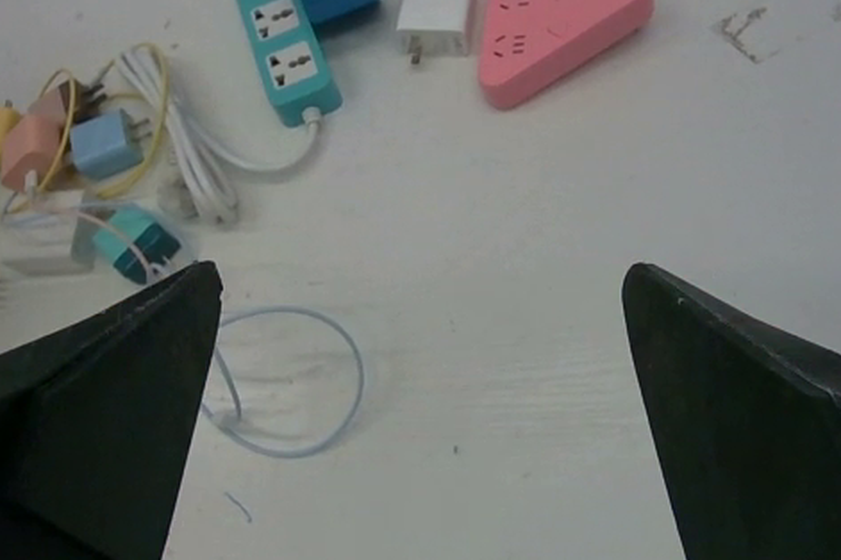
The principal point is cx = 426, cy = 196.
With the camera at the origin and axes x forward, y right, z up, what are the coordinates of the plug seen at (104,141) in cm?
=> [51.8, -23.9, 4.1]
